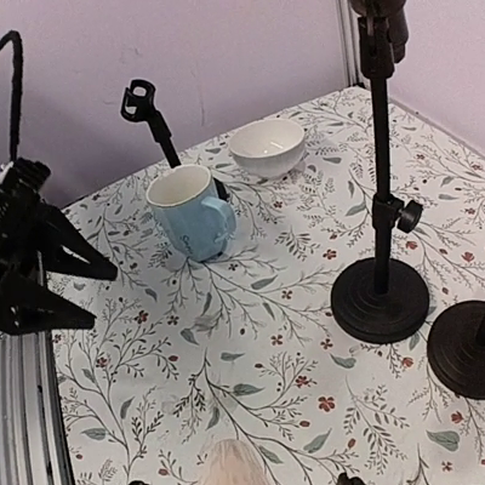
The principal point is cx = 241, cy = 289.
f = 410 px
1. Identify the blue-and-white mug and give its position relative to the camera as x, y, z in cm, using the axes x right, y down, z forward.
(-5.1, -7.9, 48.4)
